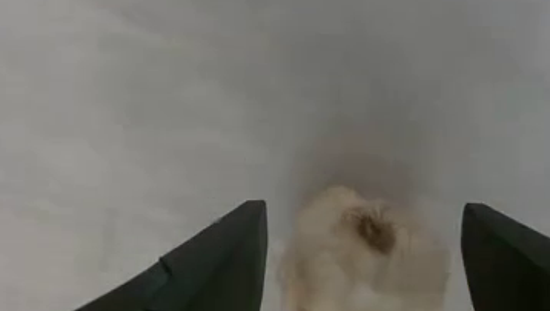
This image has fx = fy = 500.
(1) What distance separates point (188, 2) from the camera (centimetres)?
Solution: 10.9 centimetres, roughly.
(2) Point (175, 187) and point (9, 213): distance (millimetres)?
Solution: Around 47 millimetres, point to point.
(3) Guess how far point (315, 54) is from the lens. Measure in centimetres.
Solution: Somewhere near 11.2 centimetres.
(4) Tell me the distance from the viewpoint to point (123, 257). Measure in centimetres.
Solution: Approximately 14.7 centimetres.
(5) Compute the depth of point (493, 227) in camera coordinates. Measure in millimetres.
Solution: Around 88 millimetres.
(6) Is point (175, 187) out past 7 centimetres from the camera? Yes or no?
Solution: Yes
